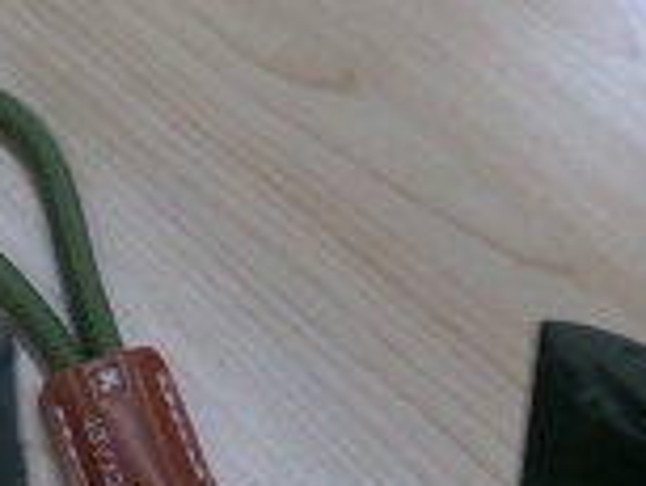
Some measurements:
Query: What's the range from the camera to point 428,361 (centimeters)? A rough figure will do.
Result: Around 20 cm.
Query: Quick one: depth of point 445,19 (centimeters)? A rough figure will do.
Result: Around 23 cm.
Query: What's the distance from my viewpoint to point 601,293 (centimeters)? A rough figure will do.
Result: Around 22 cm.
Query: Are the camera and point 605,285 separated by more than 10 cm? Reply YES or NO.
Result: YES.
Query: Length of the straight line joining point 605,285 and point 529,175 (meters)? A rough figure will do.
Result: Around 0.03 m.
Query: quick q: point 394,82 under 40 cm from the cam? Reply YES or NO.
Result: YES.
